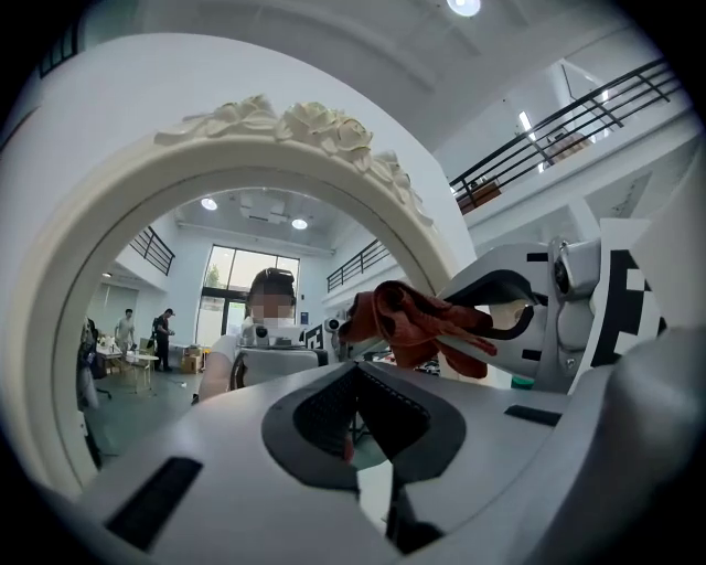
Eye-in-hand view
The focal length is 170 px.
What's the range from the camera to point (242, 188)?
5.6 in
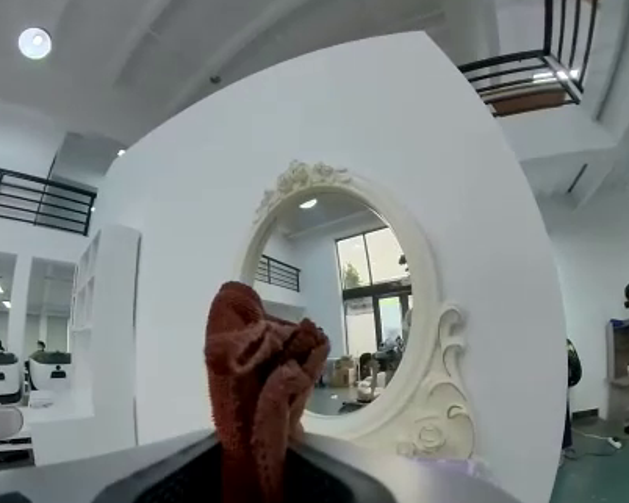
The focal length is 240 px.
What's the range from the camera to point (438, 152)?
20.8 in
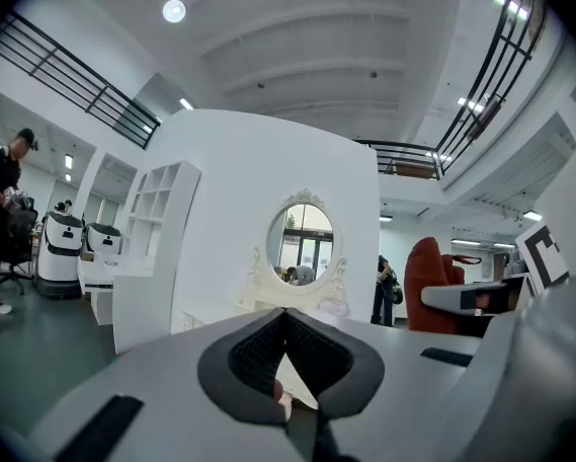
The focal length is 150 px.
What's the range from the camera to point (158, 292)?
41.9 in
